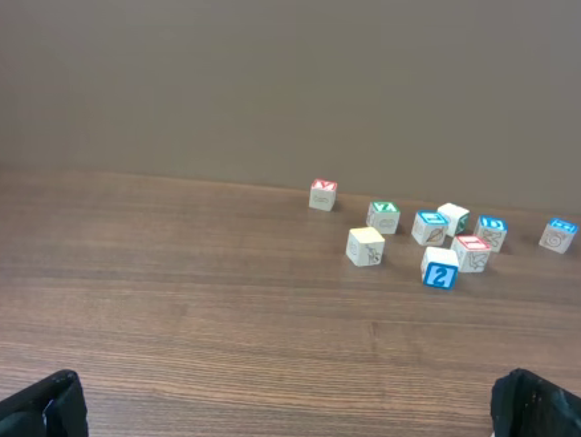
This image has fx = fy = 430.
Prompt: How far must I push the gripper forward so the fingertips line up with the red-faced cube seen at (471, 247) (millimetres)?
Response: 340

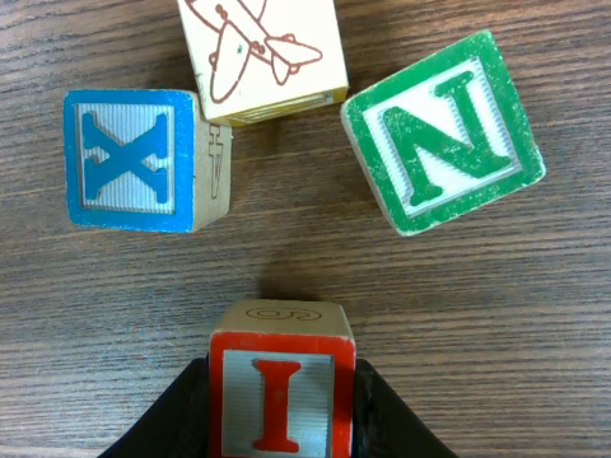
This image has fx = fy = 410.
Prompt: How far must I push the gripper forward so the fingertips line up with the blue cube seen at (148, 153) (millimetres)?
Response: 13

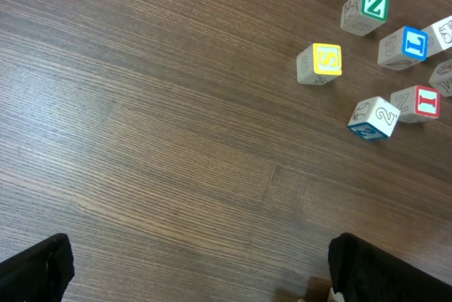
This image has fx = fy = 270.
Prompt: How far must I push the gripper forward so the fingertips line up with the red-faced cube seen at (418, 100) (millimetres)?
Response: 196

